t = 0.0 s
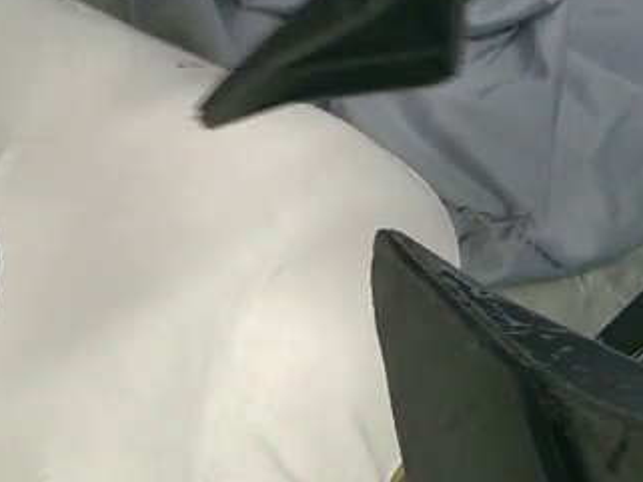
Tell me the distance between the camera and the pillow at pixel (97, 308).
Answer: Measured from the camera, the pillow at pixel (97, 308) is 33.3 cm away.
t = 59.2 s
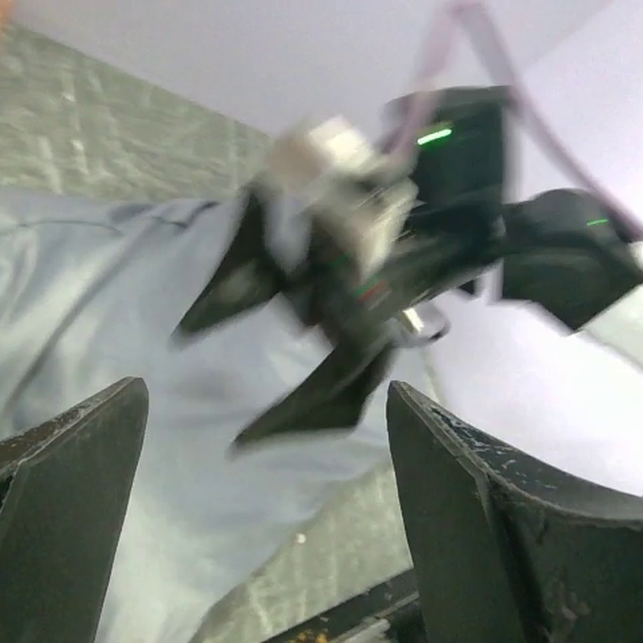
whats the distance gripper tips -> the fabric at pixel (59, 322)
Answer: The distance from the fingertips to the fabric at pixel (59, 322) is 26.7 cm.
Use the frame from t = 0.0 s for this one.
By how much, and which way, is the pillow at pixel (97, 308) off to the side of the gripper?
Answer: Laterally, the pillow at pixel (97, 308) lies away from the gripper tips by 5.1 cm left.
